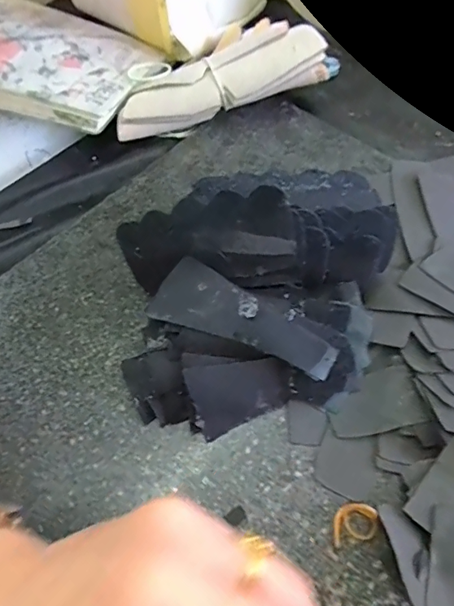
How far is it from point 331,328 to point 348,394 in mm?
42

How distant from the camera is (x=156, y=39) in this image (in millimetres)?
440

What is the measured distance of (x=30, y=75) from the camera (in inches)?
14.96

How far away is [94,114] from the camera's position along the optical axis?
360mm

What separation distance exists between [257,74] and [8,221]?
23.3 centimetres

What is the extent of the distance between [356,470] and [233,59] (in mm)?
324

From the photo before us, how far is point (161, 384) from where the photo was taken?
25.8 centimetres

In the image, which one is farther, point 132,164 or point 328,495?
point 132,164

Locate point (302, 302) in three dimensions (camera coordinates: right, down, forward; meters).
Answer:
(0.044, 0.000, 0.262)

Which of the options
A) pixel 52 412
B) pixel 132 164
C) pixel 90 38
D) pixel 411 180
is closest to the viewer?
pixel 52 412

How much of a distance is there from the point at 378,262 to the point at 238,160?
163mm

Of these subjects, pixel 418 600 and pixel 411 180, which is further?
pixel 411 180

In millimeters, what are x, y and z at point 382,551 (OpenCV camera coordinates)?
(80, 127, 229)

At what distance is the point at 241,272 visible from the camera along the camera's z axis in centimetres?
26.9

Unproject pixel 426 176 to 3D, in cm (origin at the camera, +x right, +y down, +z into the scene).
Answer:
(15.5, -9.9, 34.9)

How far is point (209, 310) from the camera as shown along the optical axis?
0.811 ft

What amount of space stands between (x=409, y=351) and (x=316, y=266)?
7.6 centimetres

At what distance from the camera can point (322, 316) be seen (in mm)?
258

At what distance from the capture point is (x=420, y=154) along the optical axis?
0.380 metres

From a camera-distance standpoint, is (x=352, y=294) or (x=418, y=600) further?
(x=352, y=294)

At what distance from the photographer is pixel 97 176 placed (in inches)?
15.05

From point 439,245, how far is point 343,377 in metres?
0.129

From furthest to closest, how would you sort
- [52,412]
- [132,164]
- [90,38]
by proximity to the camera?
[90,38]
[132,164]
[52,412]
